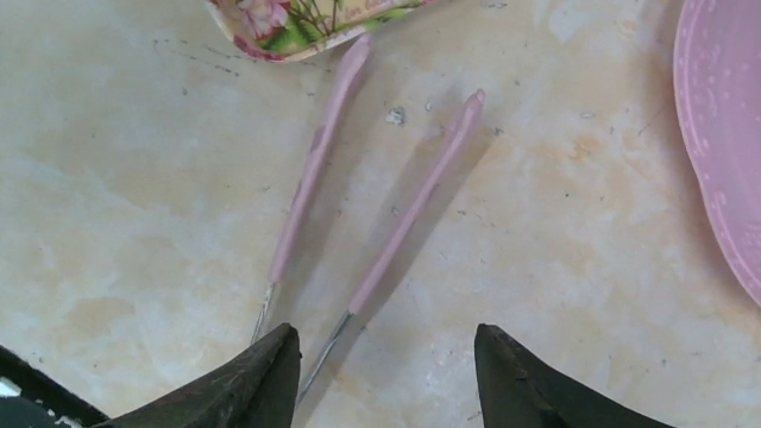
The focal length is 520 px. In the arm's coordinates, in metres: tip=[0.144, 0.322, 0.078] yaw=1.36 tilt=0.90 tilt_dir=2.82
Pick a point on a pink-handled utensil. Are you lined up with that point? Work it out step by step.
Pink-handled utensil: pixel (352, 63)
Where the gripper would land if lowered straight down: (369, 315)
Offset right in the image ≈ -0.011 m
Offset up in the image ≈ 0.093 m
Image right, in the arm's axes = (cos(yaw), sin(yaw)) = (cos(1.36), sin(1.36)) = (0.209, 0.978)
Image up, in the arm's axes = (-sin(yaw), cos(yaw)) = (-0.978, 0.209)
Move = offset right · image right + offset up · image up = -0.011 · (0.209, 0.978) + 0.093 · (-0.978, 0.209) = (-0.093, 0.009) m
Goal = tip + move = (0.144, 0.322) + (-0.093, 0.009) = (0.051, 0.331) m
Distance to move = √((-0.093)² + 0.009²) = 0.093 m
Lined up (within 0.02 m)? 0.093 ≥ 0.02, so no
